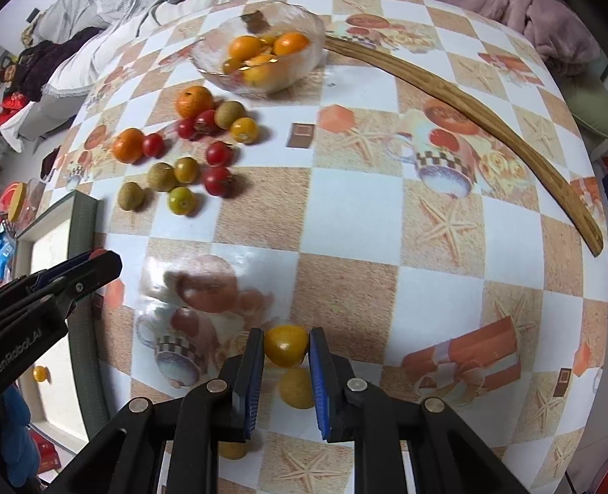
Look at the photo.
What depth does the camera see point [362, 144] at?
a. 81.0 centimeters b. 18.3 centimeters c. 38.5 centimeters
b.
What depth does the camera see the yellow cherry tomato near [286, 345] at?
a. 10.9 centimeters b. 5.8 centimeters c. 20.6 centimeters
a.
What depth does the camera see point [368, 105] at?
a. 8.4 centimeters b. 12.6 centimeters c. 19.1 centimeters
c.
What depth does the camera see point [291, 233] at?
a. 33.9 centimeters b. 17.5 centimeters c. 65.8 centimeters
b.
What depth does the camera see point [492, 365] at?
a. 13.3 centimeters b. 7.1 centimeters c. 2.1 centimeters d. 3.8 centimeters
a.
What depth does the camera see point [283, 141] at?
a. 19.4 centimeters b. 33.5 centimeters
a.
